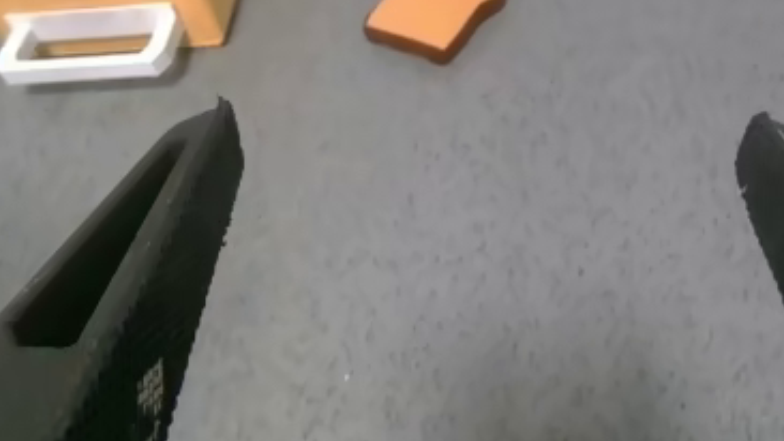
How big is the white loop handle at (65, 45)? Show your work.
True size ≈ 15.0 cm
Edge pixels: (1, 51), (181, 37)
Size in pixels = √((181 − 1)² + (51 − 37)²) = 181 px
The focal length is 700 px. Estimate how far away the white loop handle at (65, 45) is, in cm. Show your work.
Distance = focal length × true size ÷ size in pixels = 700 × 15.0 ÷ 181 = 58.0 cm
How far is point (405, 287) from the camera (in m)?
0.449
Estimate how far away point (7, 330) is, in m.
0.076
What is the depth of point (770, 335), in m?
0.404
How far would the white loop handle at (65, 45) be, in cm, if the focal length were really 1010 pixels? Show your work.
Distance = focal length × true size ÷ size in pixels = 1010 × 15.0 ÷ 181 = 83.7 cm
